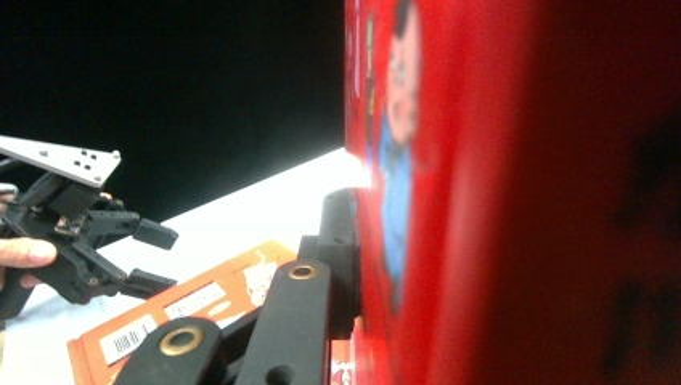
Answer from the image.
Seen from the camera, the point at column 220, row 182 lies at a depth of 124.3 cm.
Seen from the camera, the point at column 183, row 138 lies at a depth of 112.1 cm.
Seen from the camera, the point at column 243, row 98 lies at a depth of 122.2 cm.
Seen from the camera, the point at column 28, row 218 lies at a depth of 25.7 cm.
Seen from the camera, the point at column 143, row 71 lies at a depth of 100.4 cm.
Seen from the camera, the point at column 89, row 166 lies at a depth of 27.0 cm.
